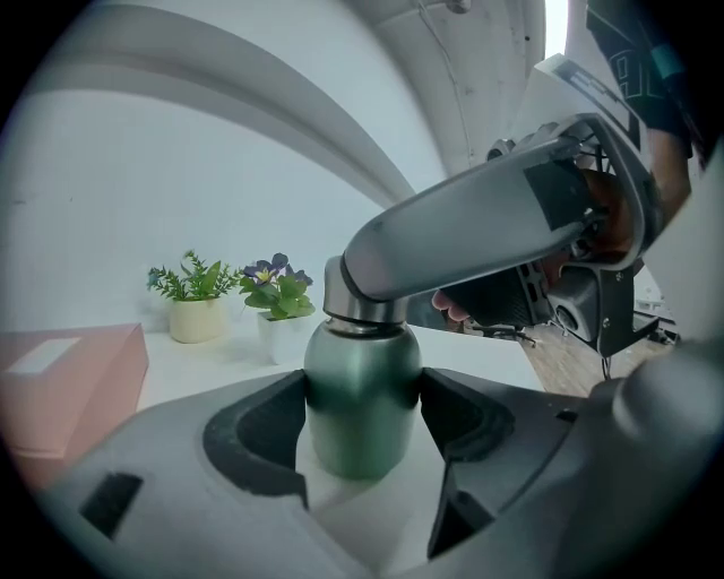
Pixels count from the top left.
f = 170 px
- the green travel cup @ (363, 368) distance to camera: 6.7 centimeters
- depth of the point at (356, 144): 61.5 centimeters
- camera-to-point at (471, 355) distance: 25.5 centimeters
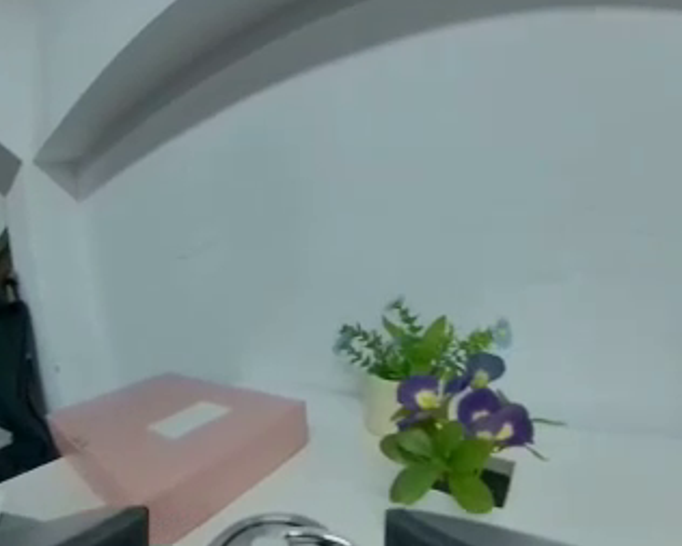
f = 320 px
- the point at (519, 383) distance to camera: 43.5 centimeters
- depth of the point at (482, 506): 16.5 centimeters
- camera-to-point at (67, 303) distance: 84.7 centimeters
